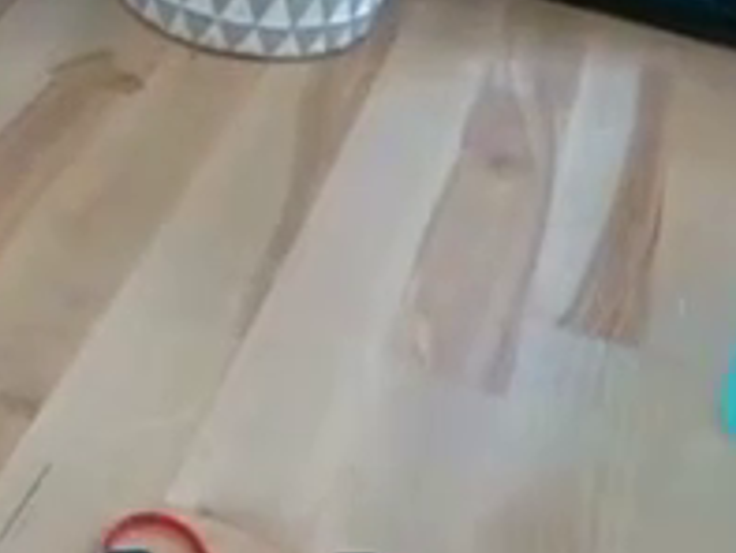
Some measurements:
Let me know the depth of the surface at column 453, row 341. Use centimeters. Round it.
43 centimeters
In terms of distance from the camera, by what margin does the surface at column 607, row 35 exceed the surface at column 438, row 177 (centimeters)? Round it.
15 centimeters
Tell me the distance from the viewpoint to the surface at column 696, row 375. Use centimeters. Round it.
44 centimeters
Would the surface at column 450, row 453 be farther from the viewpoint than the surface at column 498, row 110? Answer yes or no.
no
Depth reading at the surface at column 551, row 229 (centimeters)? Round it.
50 centimeters
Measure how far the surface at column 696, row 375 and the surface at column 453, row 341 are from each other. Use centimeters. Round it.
9 centimeters
